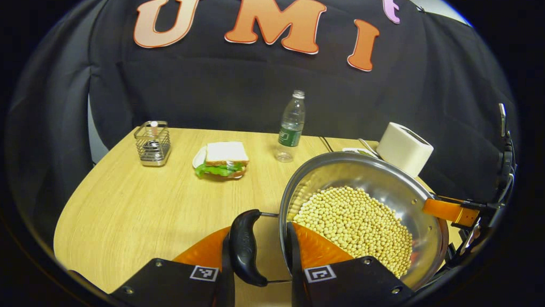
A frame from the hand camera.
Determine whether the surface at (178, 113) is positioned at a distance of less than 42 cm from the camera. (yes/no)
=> No.
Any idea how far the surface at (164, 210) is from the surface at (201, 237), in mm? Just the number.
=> 99
